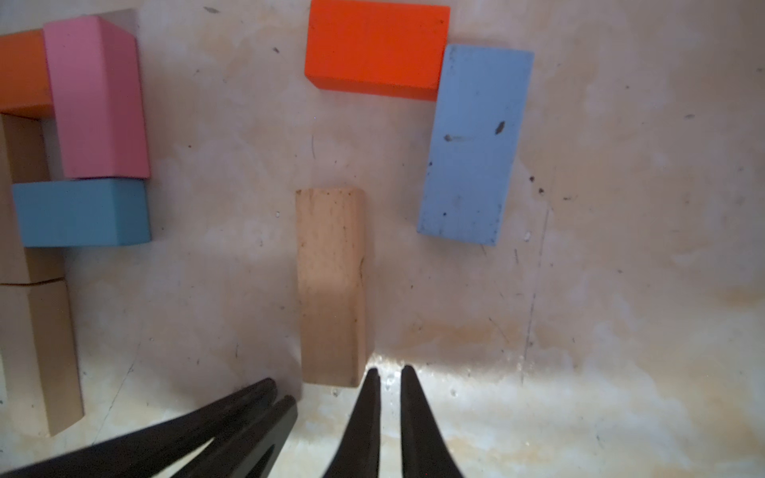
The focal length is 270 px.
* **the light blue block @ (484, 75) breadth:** 3 centimeters
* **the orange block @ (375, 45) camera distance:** 9 centimeters
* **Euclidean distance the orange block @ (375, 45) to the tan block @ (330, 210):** 6 centimeters
